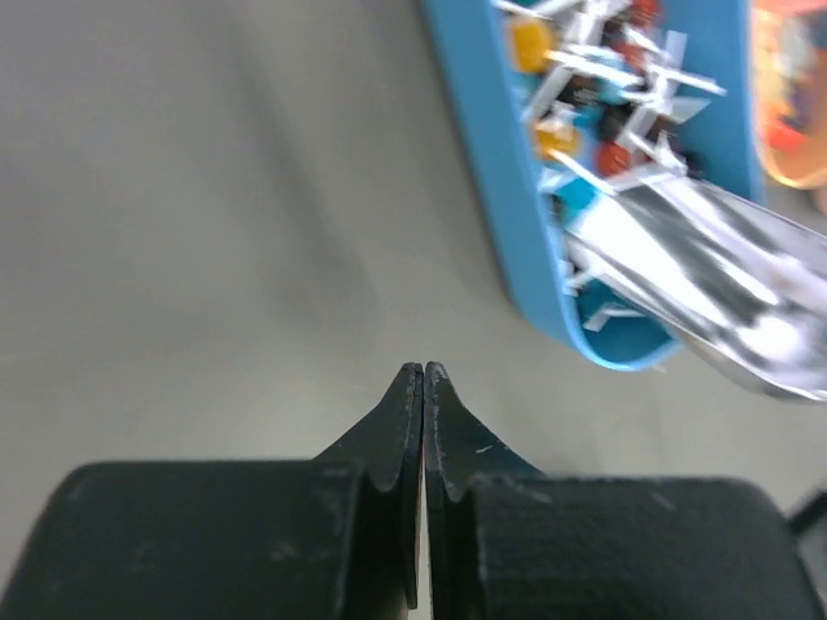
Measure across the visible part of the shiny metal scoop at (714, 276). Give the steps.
Actual size ~ 5.7 cm
Edges: (684, 341), (749, 203)
Size in pixels = sqrt((749 - 684)**2 + (341 - 203)**2) = 153 px
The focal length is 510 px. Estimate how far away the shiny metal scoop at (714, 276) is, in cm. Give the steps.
Distance = focal length * actual size / size in pixels = 510 * 5.7 / 153 = 19.0 cm
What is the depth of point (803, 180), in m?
0.211
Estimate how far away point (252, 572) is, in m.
0.030
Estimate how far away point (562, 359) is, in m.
0.239
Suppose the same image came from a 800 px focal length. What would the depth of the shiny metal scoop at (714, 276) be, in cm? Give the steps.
Distance = focal length * actual size / size in pixels = 800 * 5.7 / 153 = 29.8 cm
